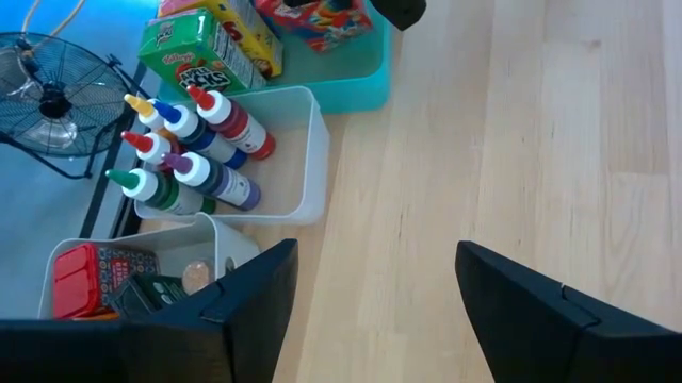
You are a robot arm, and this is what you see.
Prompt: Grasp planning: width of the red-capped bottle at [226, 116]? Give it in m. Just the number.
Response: 0.032

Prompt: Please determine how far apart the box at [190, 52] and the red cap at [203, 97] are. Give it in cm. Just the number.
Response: 5.2

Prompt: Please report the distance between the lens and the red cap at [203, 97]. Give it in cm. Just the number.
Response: 29.6

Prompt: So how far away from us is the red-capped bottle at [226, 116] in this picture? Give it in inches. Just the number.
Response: 12.4

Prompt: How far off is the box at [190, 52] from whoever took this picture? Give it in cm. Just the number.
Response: 31.3

